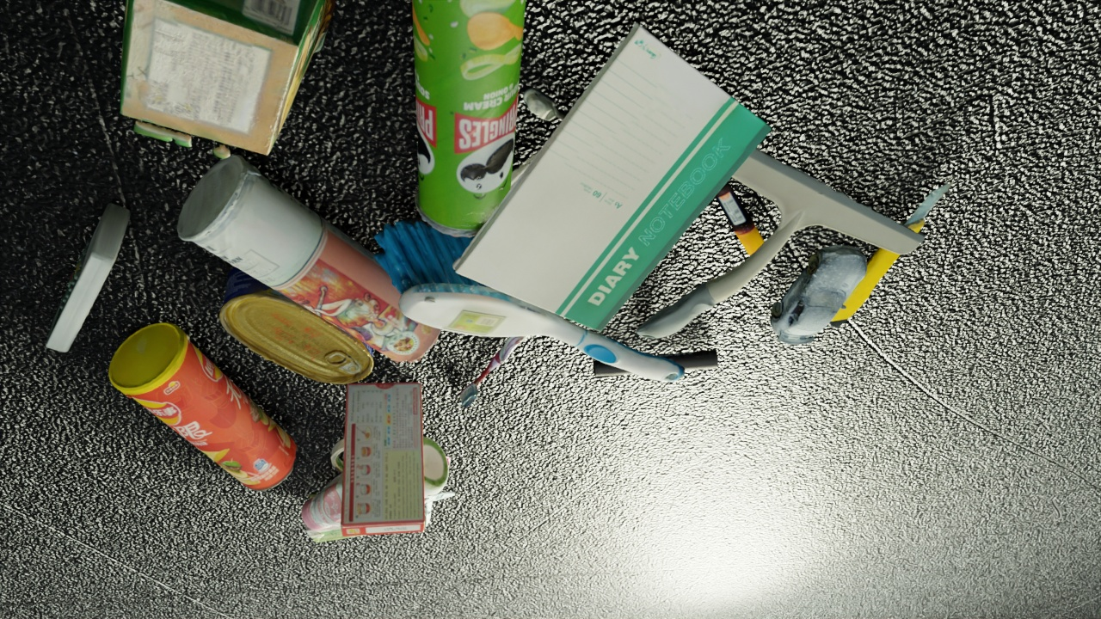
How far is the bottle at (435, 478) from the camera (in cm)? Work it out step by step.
Edges: (311, 497), (449, 496)
True span across the line of sight ~ 15.7 cm
Apparent span = sqrt((449 - 311)**2 + (497 - 496)**2) = 138 px
Focal length ~ 790 px
Distance from the camera = focal length * true span / apparent span = 790 * 15.7 / 138 = 89.9 cm
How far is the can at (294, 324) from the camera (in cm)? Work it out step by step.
Edges: (225, 289), (370, 373)
True span across the line of sight ~ 14.7 cm
Apparent span = sqrt((370 - 225)**2 + (373 - 289)**2) = 168 px
Distance from the camera = focal length * true span / apparent span = 790 * 14.7 / 168 = 69.1 cm
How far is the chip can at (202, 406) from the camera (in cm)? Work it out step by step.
Edges: (121, 343), (291, 470)
True span across the line of sight ~ 20.6 cm
Apparent span = sqrt((291 - 121)**2 + (470 - 343)**2) = 212 px
Distance from the camera = focal length * true span / apparent span = 790 * 20.6 / 212 = 76.8 cm
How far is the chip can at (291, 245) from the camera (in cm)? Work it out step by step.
Edges: (190, 192), (439, 335)
True span across the line of sight ~ 22.8 cm
Apparent span = sqrt((439 - 190)**2 + (335 - 192)**2) = 287 px
Distance from the camera = focal length * true span / apparent span = 790 * 22.8 / 287 = 62.8 cm
